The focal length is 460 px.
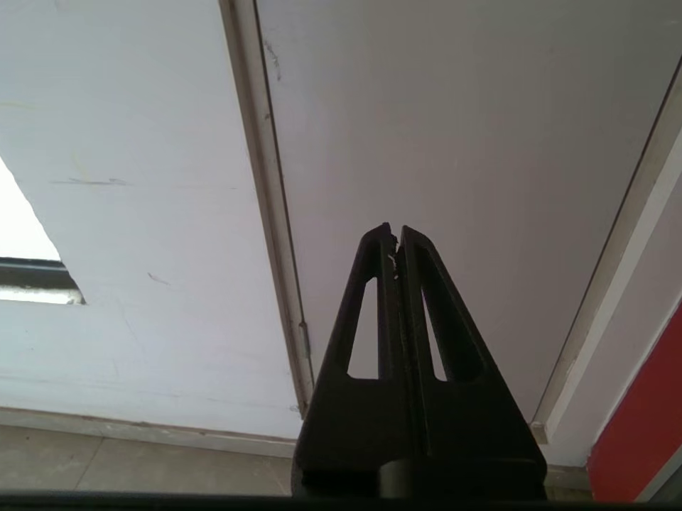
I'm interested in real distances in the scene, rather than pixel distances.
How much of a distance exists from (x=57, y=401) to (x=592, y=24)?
140.0 cm

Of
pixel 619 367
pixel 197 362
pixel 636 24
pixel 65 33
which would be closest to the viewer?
pixel 636 24

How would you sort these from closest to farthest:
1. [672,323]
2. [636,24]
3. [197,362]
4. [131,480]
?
[636,24], [672,323], [197,362], [131,480]

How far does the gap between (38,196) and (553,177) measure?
80.6 cm

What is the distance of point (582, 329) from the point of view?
0.82m

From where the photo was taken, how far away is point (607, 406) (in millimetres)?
884

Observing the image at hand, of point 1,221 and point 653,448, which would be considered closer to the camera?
point 653,448

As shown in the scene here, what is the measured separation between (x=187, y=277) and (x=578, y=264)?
2.191 feet

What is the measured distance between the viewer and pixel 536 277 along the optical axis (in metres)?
0.76

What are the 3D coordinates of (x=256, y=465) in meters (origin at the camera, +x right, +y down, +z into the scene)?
(-0.214, 0.539, 1.180)

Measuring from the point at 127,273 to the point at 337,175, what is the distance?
0.44m

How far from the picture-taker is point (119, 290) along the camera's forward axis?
892 millimetres

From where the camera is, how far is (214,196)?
0.72 meters

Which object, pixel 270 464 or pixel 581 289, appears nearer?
pixel 581 289

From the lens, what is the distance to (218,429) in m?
1.18

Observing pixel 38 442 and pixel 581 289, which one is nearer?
pixel 581 289

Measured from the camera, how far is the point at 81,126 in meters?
0.68

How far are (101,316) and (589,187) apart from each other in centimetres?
92.3

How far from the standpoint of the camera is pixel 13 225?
91.6 centimetres

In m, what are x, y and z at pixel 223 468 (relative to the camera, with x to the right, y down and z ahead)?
(-0.300, 0.545, 1.183)

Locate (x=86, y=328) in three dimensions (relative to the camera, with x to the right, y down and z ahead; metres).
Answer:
(-0.537, 0.154, 0.987)

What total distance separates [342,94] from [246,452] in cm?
96.0

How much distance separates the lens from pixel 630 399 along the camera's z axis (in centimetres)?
82.6
